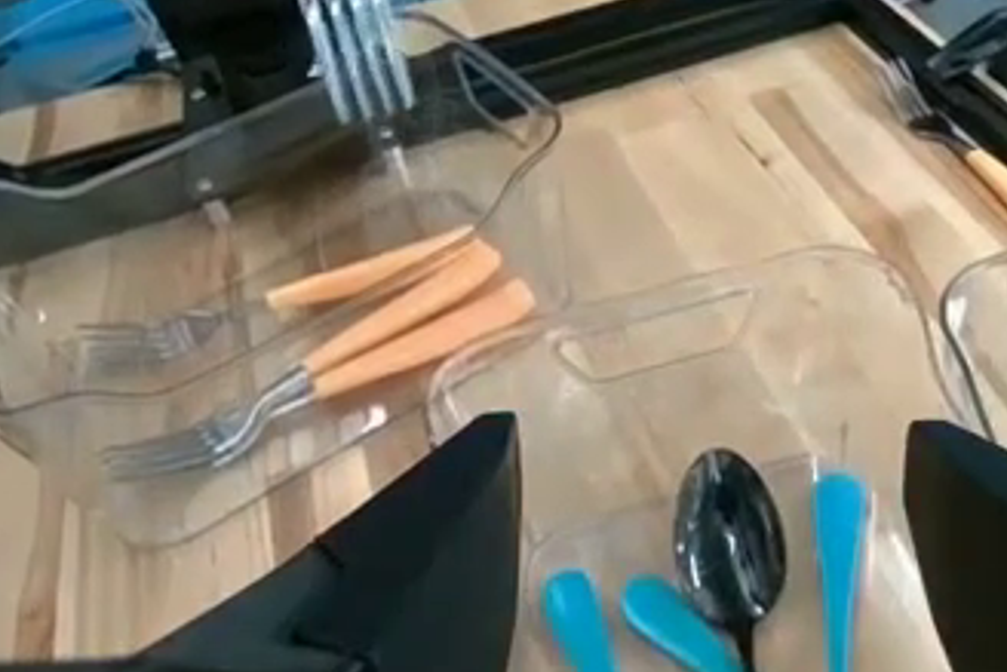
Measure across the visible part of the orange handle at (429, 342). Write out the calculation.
Physical size: about 11.2 cm
Edge pixels: (316, 398), (528, 294)
Size in the image = sqrt((528 - 316)^2 + (398 - 294)^2) = 236 px
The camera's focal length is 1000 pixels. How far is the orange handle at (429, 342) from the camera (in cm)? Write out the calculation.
Depth = focal length * physical size / size in the image = 1000 * 11.2 / 236 = 47.5 cm
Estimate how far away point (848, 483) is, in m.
0.397
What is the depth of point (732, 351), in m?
0.466
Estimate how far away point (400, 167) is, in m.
0.575
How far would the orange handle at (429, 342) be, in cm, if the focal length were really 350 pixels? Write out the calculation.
Depth = focal length * physical size / size in the image = 350 * 11.2 / 236 = 16.6 cm
